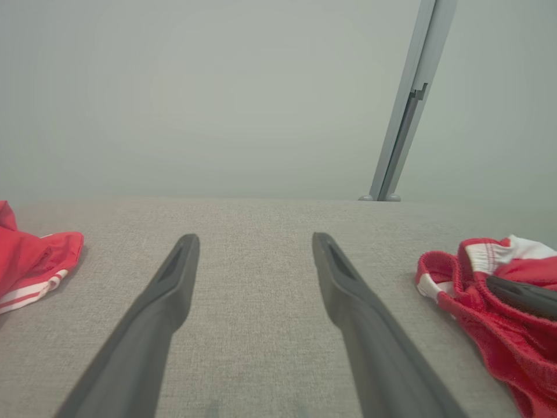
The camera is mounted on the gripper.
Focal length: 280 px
Can you tell how far the metal post at pixel (405, 116) is from the camera, in cm? Format: JSON
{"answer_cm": 66.2}
Of the two, the point at (525, 159) and the point at (280, 307), which is closest to the camera? Format: JSON
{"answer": "point at (280, 307)"}
Distance of the metal post at pixel (405, 116) relative to the point at (525, 159), in cm? Format: JSON
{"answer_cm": 34.9}
Depth of the point at (398, 262) from the viewer, in cm? Format: JSON
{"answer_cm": 28.2}
How much is the distance from the point at (128, 213) to the point at (405, 243), in cm? Format: JSON
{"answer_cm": 32.2}
Between the point at (405, 243) and the point at (387, 75), which is nearer the lens? Format: JSON
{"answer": "point at (405, 243)"}
What's farther from the viewpoint: the point at (128, 213) or the point at (212, 51)? Format: JSON
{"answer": "point at (212, 51)"}
Please determine how far apart the point at (280, 307) and the point at (387, 75) are. In cm, please. Format: JSON
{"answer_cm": 56.2}
